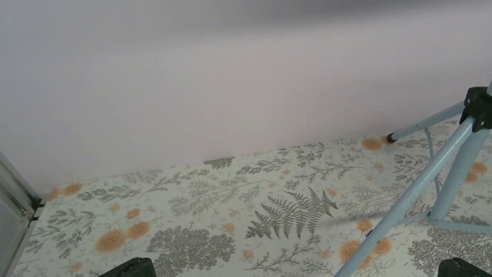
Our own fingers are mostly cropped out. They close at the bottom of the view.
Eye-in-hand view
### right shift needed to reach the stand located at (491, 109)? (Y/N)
Y

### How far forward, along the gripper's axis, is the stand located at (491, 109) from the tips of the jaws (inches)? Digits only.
8.0

